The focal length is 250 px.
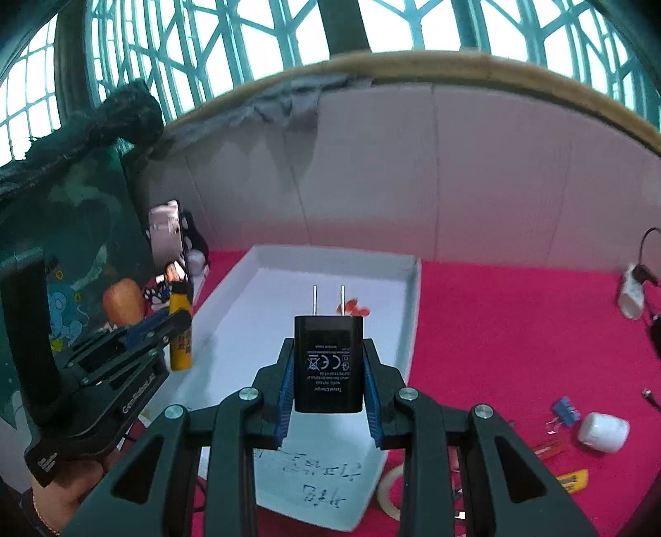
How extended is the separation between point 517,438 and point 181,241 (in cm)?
43.9

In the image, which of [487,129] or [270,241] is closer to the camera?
[487,129]

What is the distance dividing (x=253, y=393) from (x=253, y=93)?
37.6 cm

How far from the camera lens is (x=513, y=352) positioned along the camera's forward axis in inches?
8.65

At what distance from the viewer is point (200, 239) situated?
1.315 ft

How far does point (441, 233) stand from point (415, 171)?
0.096m

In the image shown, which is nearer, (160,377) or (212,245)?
(160,377)

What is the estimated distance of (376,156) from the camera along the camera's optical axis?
11.38 inches

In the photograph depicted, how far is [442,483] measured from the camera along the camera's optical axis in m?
0.041

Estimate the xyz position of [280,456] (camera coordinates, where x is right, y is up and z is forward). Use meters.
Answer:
(-0.043, -0.161, 0.190)

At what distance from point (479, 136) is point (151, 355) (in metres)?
0.376

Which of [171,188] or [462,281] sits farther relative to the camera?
[171,188]

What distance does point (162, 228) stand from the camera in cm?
35.6

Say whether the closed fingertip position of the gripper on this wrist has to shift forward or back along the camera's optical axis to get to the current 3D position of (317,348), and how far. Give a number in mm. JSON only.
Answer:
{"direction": "back", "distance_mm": 27}

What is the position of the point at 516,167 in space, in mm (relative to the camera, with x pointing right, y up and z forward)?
(237, 141, 234)

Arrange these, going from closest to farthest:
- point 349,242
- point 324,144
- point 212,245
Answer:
point 324,144
point 349,242
point 212,245

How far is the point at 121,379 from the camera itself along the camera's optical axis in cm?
10.3

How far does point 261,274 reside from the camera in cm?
39.8

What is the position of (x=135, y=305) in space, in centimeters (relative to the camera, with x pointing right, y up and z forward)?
(-32.1, -4.3, 33.6)

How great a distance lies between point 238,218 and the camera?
415 mm

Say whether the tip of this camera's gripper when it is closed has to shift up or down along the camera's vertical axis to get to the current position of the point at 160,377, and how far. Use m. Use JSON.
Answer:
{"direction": "down", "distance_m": 0.024}

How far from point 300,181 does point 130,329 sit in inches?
11.14

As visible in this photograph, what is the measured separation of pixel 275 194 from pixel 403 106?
22.2 centimetres

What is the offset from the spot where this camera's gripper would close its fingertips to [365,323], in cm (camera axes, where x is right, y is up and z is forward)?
(4.3, -1.5, 16.5)

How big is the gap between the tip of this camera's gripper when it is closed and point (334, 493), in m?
0.145

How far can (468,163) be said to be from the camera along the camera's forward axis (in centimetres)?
25.7

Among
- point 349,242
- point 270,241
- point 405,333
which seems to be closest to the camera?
point 405,333
